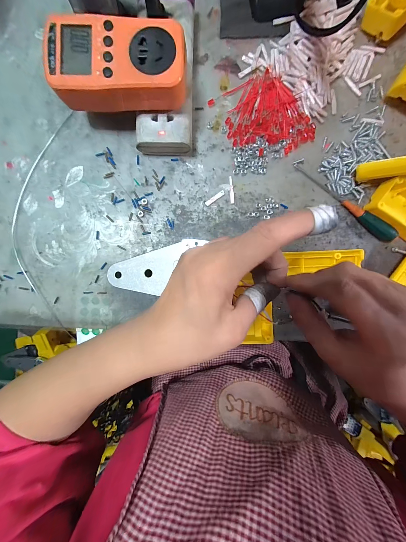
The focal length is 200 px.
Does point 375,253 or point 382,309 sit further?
point 375,253

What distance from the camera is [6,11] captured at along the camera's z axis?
0.779 ft

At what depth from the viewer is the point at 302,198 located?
0.257 m

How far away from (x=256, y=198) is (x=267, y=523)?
0.947ft

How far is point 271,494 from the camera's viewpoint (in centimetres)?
15.4

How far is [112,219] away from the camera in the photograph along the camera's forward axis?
0.247m

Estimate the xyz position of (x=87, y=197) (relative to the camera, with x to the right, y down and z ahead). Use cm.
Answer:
(-14.0, -8.9, 24.5)

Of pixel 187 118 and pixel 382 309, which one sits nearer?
pixel 382 309

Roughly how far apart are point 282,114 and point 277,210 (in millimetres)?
112

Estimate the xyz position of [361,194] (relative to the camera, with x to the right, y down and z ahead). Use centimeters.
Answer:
(19.8, -9.5, 25.4)

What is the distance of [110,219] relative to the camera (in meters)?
0.246

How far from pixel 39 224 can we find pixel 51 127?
0.115 meters

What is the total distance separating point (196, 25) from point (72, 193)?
0.828ft

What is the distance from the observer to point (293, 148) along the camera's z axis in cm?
25.2

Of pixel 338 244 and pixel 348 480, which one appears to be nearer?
pixel 348 480

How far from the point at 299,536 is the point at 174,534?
8.6 centimetres

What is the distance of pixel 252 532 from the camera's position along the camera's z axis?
13.6cm

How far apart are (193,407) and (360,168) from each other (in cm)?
33.1

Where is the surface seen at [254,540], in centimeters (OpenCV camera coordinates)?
(3.4, 17.7, 13.4)

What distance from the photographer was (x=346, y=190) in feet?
0.830

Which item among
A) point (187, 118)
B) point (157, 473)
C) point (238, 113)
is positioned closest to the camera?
point (157, 473)

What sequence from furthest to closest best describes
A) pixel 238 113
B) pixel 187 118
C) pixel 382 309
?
pixel 238 113, pixel 187 118, pixel 382 309

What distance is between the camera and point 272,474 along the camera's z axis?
0.545ft
